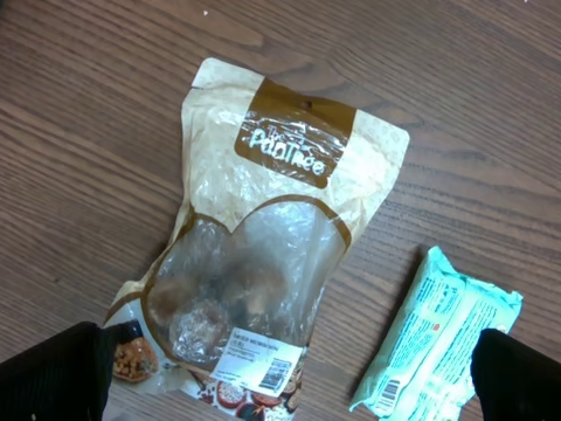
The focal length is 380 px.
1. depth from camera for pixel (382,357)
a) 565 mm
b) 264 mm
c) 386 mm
b
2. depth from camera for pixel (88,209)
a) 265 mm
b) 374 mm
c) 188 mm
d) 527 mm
a
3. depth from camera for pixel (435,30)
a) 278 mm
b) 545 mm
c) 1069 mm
a
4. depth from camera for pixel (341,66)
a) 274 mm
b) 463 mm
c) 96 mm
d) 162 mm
a
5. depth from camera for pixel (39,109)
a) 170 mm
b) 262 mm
b
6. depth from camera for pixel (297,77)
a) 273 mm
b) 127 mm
a
